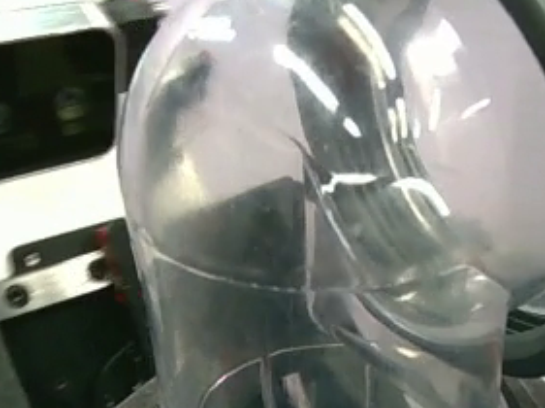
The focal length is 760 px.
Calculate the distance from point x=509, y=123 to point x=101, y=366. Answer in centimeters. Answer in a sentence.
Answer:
distance from point x=509, y=123 to point x=101, y=366 is roughly 13.9 centimeters
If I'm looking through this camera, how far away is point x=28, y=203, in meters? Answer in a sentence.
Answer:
From the lens, point x=28, y=203 is about 0.191 meters away.
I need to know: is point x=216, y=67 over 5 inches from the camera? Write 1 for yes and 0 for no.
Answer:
0
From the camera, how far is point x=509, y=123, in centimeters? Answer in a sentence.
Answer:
Point x=509, y=123 is at a depth of 8.3 centimeters.
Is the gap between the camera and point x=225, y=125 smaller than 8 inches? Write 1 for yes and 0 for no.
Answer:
1
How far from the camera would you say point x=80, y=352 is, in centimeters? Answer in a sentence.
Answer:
Seen from the camera, point x=80, y=352 lies at a depth of 19.1 centimeters.
